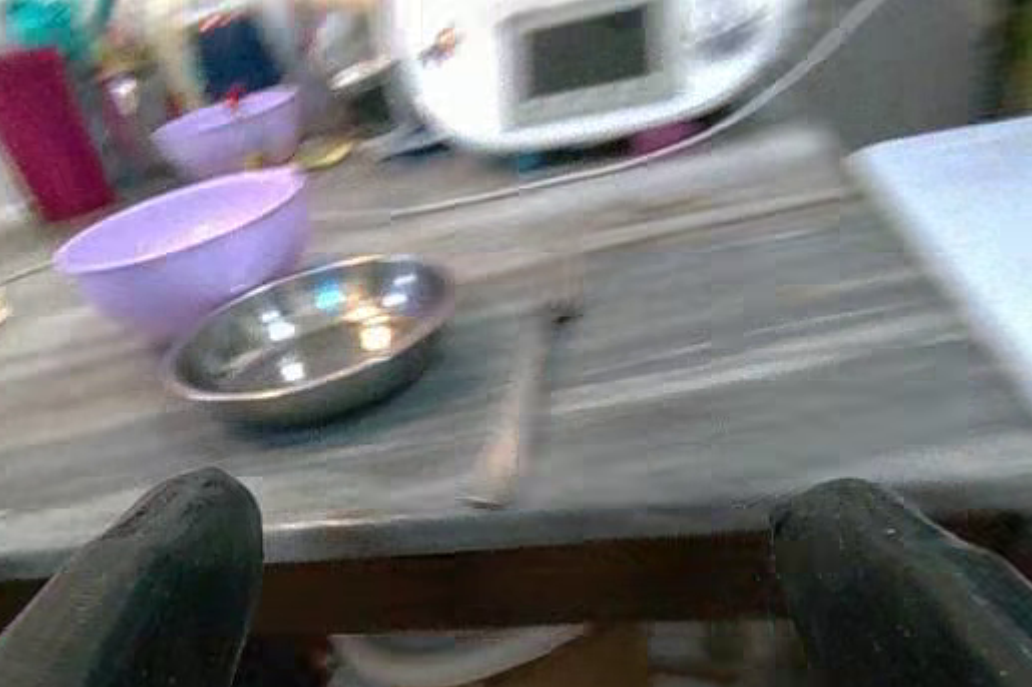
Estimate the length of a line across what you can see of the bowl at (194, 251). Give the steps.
Physical size ≈ 12.3 cm
Opposite edges: (91, 303), (305, 196)
Apparent size = √((305 − 91)² + (303 − 196)²) = 239 px
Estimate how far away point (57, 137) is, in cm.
80.3
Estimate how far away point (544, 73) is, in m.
0.546
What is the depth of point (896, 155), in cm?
42.6
